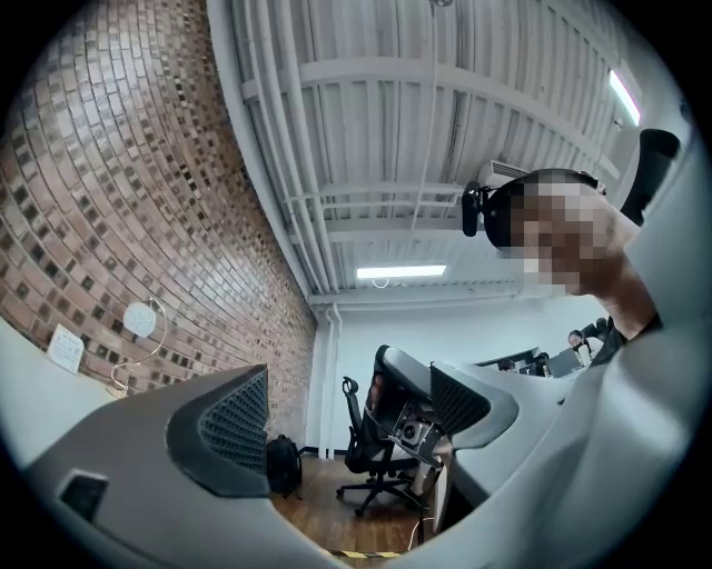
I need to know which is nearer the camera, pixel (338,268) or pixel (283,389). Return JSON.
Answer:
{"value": "pixel (283,389)"}
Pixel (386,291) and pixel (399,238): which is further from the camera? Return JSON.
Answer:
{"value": "pixel (386,291)"}
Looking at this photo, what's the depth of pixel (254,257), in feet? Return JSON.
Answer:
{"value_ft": 4.4}
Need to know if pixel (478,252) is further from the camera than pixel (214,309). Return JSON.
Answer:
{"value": true}
